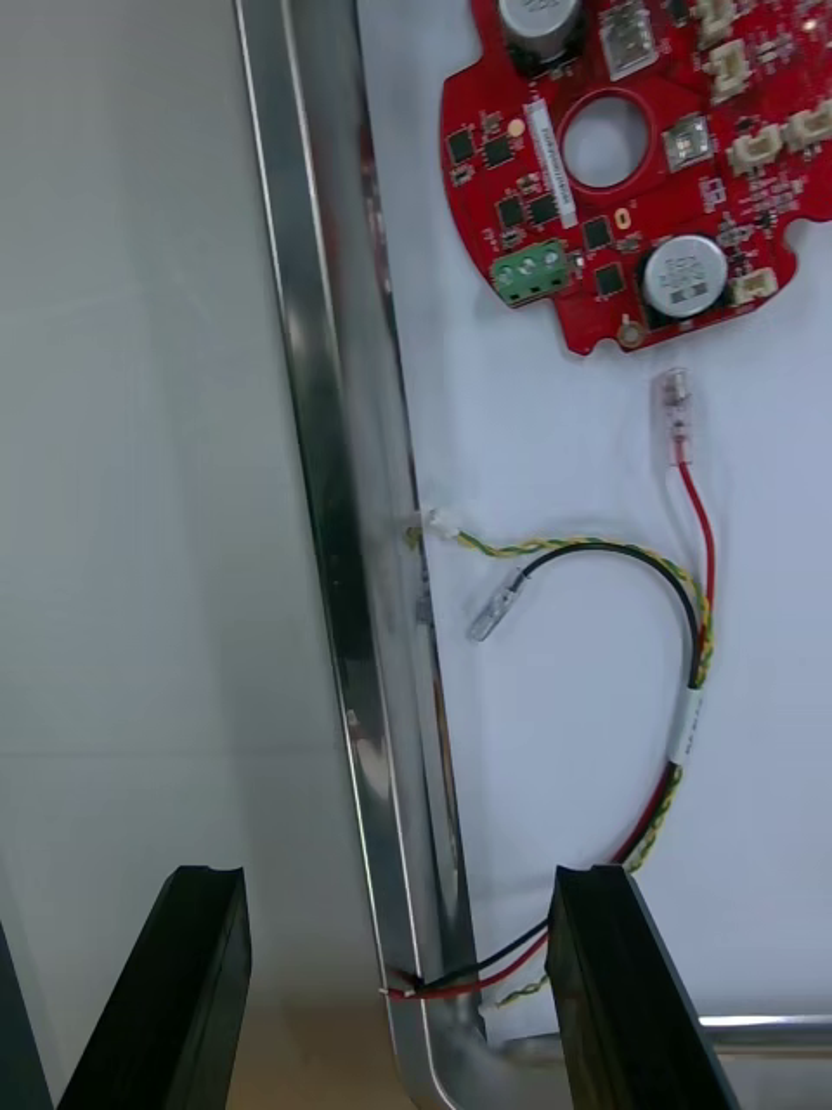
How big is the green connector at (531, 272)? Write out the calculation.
Physical size ≈ 1.7 cm
Opposite edges: (495, 285), (566, 261)
Size in pixels = √((566 − 495)² + (285 − 261)²) = 75 px
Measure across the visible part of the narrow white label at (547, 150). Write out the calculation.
Physical size ≈ 2.8 cm
Opposite edges: (533, 100), (570, 227)
Size in pixels = √((570 − 533)² + (227 − 100)²) = 132 px
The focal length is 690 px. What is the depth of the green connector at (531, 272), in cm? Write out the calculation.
Distance = focal length × physical size / size in pixels = 690 × 1.7 / 75 = 15.6 cm
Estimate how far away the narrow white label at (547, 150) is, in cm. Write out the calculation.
Distance = focal length × physical size / size in pixels = 690 × 2.8 / 132 = 14.6 cm
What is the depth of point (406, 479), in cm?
17.8
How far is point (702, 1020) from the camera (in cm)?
21.3
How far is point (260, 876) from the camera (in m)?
0.221
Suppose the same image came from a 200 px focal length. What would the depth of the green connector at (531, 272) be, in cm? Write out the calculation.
Distance = focal length × physical size / size in pixels = 200 × 1.7 / 75 = 4.5 cm
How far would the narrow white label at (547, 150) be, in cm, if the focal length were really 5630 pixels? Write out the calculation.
Distance = focal length × physical size / size in pixels = 5630 × 2.8 / 132 = 119.4 cm
